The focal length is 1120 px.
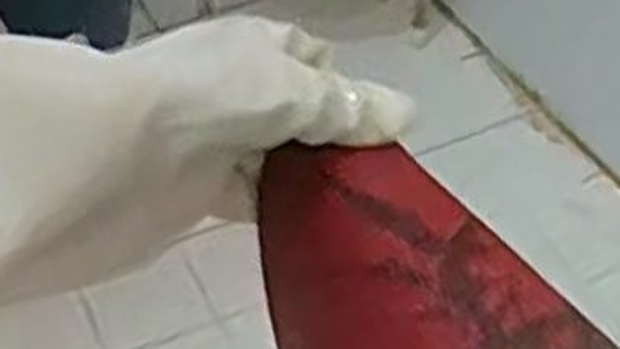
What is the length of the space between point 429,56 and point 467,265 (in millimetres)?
837

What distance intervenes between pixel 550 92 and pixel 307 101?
34.15 inches

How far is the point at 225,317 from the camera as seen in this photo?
3.132 ft

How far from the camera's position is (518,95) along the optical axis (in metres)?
1.235

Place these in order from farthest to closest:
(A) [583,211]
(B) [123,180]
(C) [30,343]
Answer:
(A) [583,211] > (C) [30,343] > (B) [123,180]

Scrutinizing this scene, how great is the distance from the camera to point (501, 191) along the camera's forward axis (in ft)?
3.562

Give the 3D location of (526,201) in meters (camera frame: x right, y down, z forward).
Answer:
(0.199, 0.024, 1.069)

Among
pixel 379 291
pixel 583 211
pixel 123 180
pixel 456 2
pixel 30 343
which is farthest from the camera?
pixel 456 2

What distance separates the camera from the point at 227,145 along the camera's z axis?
0.405m

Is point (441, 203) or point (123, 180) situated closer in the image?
point (123, 180)

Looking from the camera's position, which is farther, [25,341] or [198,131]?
[25,341]

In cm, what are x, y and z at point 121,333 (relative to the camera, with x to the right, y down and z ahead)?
(-15.9, 13.5, 94.2)

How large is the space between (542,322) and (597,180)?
0.704 metres

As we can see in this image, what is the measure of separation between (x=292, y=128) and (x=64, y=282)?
0.101 meters

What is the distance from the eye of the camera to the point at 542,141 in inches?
44.04

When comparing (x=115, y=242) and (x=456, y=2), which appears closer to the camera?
(x=115, y=242)

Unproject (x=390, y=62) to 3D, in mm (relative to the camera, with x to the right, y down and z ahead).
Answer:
(87, -122, 1232)

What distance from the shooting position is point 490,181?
3.596ft

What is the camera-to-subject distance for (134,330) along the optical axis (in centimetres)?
94.4

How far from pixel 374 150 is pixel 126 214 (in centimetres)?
10.7

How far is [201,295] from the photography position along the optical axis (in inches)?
37.99

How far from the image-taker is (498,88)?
1.240 metres

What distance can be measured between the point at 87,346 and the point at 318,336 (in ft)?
1.716
